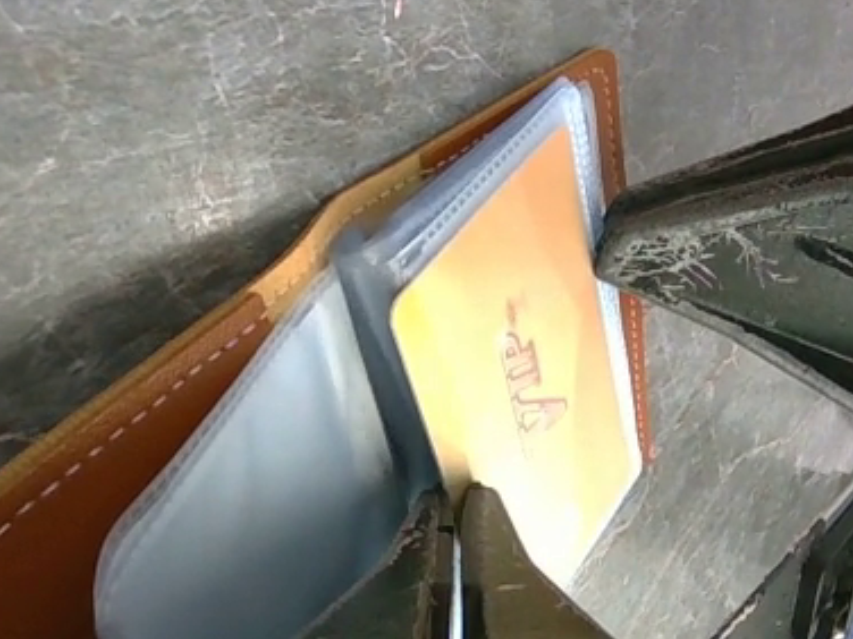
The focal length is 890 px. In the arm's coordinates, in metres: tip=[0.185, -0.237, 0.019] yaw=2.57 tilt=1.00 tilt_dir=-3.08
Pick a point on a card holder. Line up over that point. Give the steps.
Card holder: pixel (26, 554)
Where the gripper would land: (394, 490)
Offset right in the picture ≈ -0.067 m
Offset up in the picture ≈ 0.020 m, after correcting for the viewing angle (in raw pixels, the point is below the landing spot)
Picture right, in the arm's axes = (cos(yaw), sin(yaw)) = (cos(2.57), sin(2.57)) = (-0.841, 0.541)
Picture up, in the arm's axes = (-sin(yaw), cos(yaw)) = (-0.541, -0.841)
Move = offset right × picture right + offset up × picture up = -0.067 × (-0.841, 0.541) + 0.020 × (-0.541, -0.841) = (0.046, -0.053) m
Target = tip + move = (0.185, -0.237) + (0.046, -0.053) = (0.231, -0.290) m
Length of the move = √(0.046² + (-0.053)²) = 0.070 m
Lined up before the move (within 0.02 m)? 0.070 ≥ 0.02, so no
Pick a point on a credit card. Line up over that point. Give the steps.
Credit card: pixel (513, 361)
Where the gripper would land: (394, 490)
Offset right in the picture ≈ 0.015 m
Offset up in the picture ≈ 0.024 m
Picture right, in the arm's axes = (cos(yaw), sin(yaw)) = (cos(2.57), sin(2.57)) = (-0.841, 0.541)
Picture up, in the arm's axes = (-sin(yaw), cos(yaw)) = (-0.541, -0.841)
Move = offset right × picture right + offset up × picture up = 0.015 × (-0.841, 0.541) + 0.024 × (-0.541, -0.841) = (-0.026, -0.012) m
Target = tip + move = (0.185, -0.237) + (-0.026, -0.012) = (0.159, -0.249) m
Length of the move = √((-0.026)² + (-0.012)²) = 0.029 m
Lined up before the move (within 0.02 m)? 0.029 ≥ 0.02, so no
